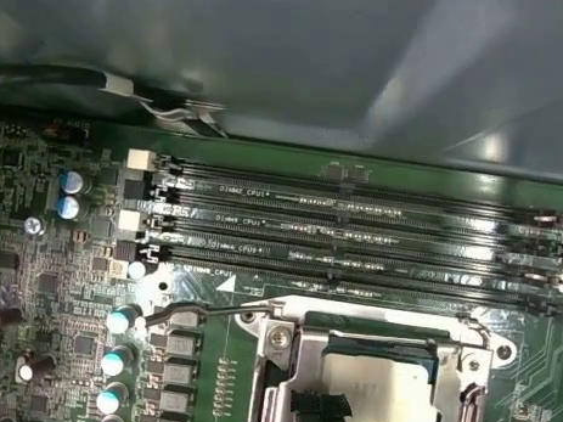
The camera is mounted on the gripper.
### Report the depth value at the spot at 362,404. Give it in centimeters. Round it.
around 17 cm

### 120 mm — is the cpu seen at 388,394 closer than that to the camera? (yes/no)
no

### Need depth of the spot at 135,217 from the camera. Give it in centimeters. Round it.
around 16 cm

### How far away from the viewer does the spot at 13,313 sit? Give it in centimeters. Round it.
around 18 cm

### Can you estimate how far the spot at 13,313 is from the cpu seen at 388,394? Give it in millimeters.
around 140 mm

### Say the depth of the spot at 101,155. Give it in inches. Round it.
around 7 in

